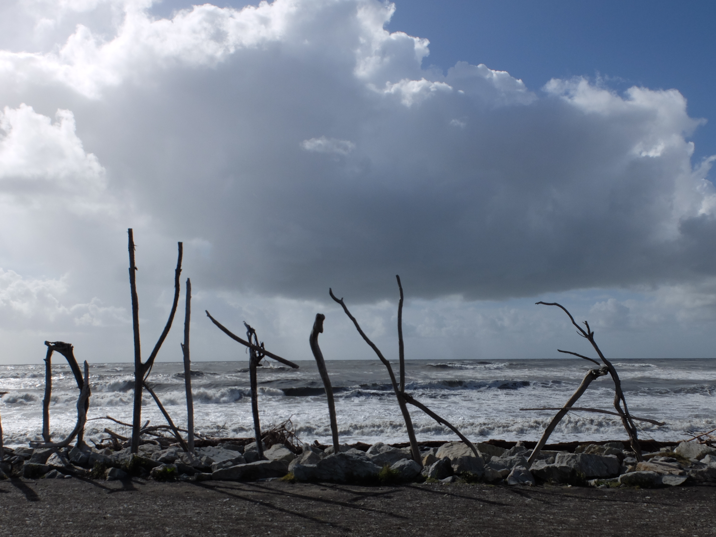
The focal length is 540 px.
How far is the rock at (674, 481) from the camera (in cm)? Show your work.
Endpoints: (661, 478), (687, 480)
Physical size ~ 34.3 cm
Apparent size = sqrt((687 - 661)**2 + (480 - 478)**2) = 26 px
Distance from the camera = focal length * physical size / apparent size = 540 * 34.3 / 26 = 712.4 cm
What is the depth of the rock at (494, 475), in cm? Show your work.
Endpoints: (483, 471), (507, 476)
Physical size ~ 33.5 cm
Apparent size = sqrt((507 - 483)**2 + (476 - 471)**2) = 25 px
Distance from the camera = focal length * physical size / apparent size = 540 * 33.5 / 25 = 723.6 cm
